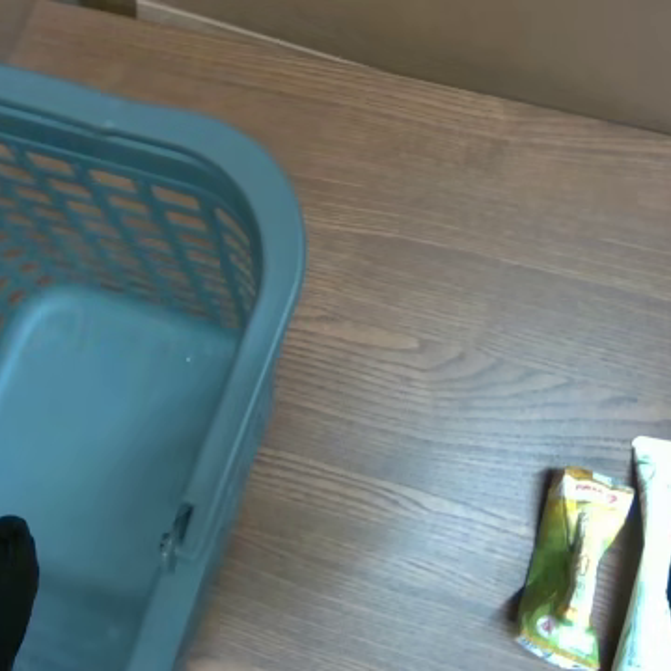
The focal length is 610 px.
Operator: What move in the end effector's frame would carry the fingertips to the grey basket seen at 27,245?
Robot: 22.9 cm to the left, 6.1 cm down, 35.1 cm forward
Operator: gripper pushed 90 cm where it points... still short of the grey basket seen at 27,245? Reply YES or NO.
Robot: NO
